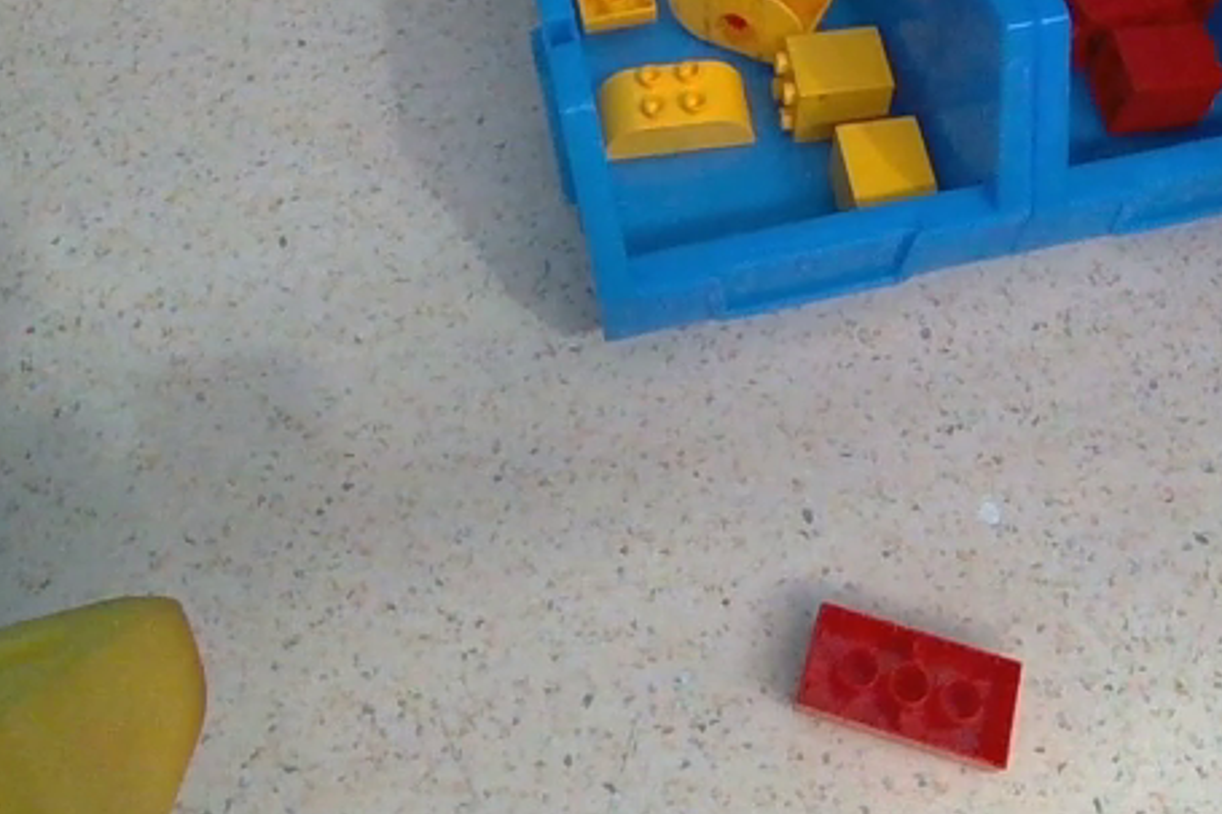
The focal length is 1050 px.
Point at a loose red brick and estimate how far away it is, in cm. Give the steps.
Position in the image: (909, 681)
Opposite edges: (806, 654), (1014, 717)
Apparent size = sqrt((1014 - 806)^2 + (717 - 654)^2) = 217 px
Physical size: about 6.5 cm
Distance from the camera = focal length * physical size / apparent size = 1050 * 6.5 / 217 = 31.5 cm
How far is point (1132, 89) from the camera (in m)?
0.417
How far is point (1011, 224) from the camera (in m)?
0.360
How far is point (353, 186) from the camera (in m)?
0.433
